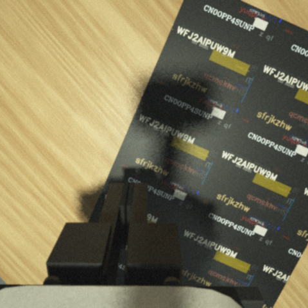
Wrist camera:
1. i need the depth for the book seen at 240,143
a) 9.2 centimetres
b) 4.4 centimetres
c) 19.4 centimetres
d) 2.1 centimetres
c
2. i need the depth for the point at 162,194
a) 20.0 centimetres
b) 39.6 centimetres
a
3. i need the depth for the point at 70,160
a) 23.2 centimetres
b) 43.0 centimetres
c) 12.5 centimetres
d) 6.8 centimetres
a
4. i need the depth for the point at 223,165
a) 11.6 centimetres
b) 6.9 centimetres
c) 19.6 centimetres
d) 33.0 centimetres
c
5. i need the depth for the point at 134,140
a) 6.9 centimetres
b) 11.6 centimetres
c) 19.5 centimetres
c
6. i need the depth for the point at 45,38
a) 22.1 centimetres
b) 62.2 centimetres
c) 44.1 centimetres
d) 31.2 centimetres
a
